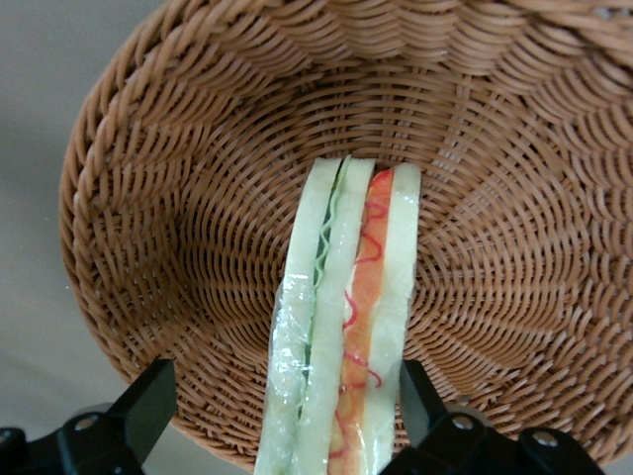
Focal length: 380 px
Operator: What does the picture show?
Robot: A wrapped sandwich sits between two black gripper fingers over a brown woven basket.
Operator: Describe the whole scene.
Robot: A round brown wicker basket fills most of the view, resting on a plain grey surface. In front of it, a sandwich-like item in clear wrap, with white, green and orange layers, is between two black gripper fingers at the bottom.
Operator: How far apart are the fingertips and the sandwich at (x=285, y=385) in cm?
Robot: About 1.8 cm.
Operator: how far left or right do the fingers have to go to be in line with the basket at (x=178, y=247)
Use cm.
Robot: Left by 6.9 cm.
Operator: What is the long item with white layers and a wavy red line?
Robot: It looks like a sandwich, or a toy one, in clear wrapping.
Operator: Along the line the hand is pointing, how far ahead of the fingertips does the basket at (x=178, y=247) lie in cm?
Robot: About 6.6 cm.
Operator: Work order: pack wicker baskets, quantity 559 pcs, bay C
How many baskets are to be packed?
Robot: 559 pcs
